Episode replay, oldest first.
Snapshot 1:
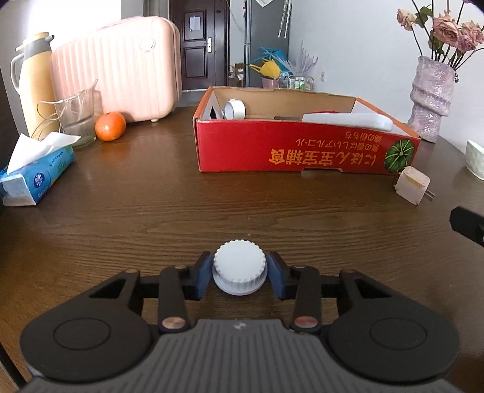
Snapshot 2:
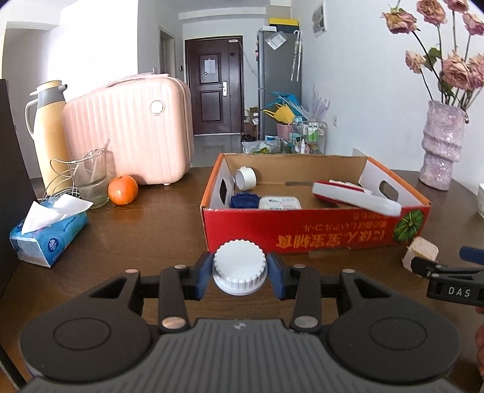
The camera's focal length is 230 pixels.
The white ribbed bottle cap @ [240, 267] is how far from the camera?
approx. 14 cm
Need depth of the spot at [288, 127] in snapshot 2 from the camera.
approx. 241 cm
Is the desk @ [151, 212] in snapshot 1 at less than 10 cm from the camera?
no
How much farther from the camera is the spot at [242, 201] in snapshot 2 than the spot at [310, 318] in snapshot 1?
31 cm
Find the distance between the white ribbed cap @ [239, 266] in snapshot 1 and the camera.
approx. 14 cm
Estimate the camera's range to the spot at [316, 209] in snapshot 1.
approx. 23 cm
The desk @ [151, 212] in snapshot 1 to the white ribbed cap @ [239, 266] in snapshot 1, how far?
approx. 13 cm
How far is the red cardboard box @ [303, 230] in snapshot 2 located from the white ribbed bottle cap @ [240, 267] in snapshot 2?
approx. 14 cm
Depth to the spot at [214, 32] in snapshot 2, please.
approx. 357 cm
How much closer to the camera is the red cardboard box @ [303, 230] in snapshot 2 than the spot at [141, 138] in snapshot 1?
11 cm
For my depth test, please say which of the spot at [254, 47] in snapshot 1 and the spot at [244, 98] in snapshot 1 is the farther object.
the spot at [254, 47] in snapshot 1
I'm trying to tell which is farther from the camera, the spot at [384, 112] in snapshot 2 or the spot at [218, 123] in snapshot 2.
the spot at [218, 123] in snapshot 2
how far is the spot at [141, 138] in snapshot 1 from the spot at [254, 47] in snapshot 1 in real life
approx. 276 cm
